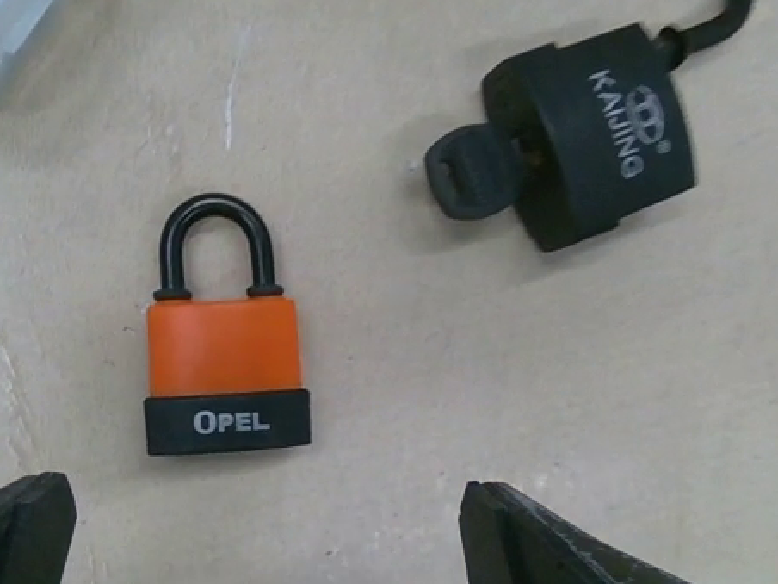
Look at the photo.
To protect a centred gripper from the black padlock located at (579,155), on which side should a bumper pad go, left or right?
Right.

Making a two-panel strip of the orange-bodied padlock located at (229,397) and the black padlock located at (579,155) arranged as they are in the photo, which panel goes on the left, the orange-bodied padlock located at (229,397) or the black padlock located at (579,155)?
The orange-bodied padlock.

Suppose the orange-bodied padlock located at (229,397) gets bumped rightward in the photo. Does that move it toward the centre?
Yes.

